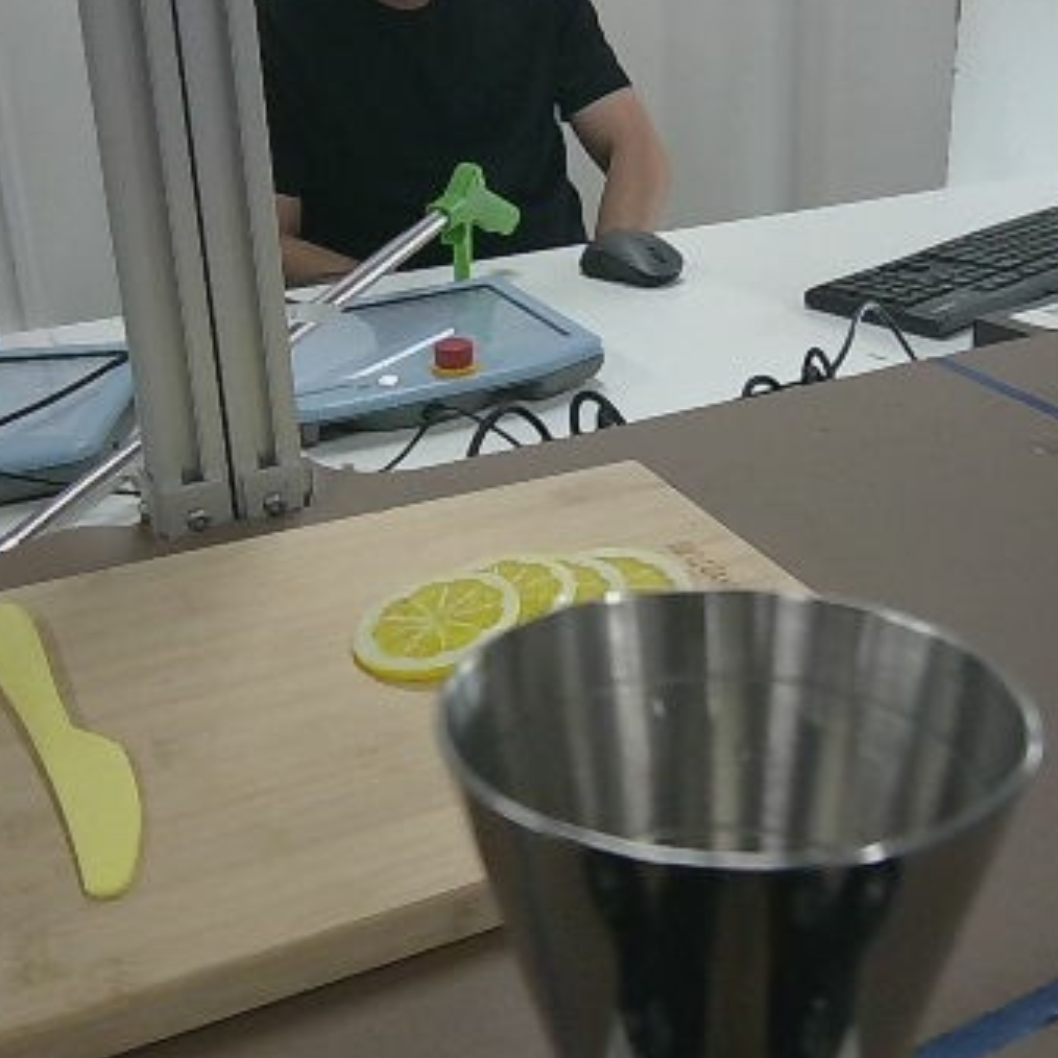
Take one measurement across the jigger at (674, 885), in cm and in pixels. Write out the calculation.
Actual size ≈ 5.8 cm
Edges: (493, 885), (981, 885)
Size in pixels = 981 - 493 = 488 px
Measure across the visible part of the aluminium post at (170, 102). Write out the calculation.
Actual size ≈ 6.2 cm
Edges: (95, 112), (259, 91)
Size in pixels = sqrt((259 - 95)^2 + (112 - 91)^2) = 165 px
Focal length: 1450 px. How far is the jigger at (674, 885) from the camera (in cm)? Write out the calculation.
Distance from the camera = focal length * actual size / size in pixels = 1450 * 5.8 / 488 = 17.2 cm
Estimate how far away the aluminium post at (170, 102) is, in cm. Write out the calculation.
Distance from the camera = focal length * actual size / size in pixels = 1450 * 6.2 / 165 = 54.5 cm
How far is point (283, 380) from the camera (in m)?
0.610
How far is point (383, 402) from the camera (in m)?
0.990
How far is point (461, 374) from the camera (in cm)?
102.2
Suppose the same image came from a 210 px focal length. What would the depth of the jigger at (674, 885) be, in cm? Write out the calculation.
Distance from the camera = focal length * actual size / size in pixels = 210 * 5.8 / 488 = 2.5 cm
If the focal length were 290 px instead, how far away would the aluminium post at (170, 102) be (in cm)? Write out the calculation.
Distance from the camera = focal length * actual size / size in pixels = 290 * 6.2 / 165 = 10.9 cm
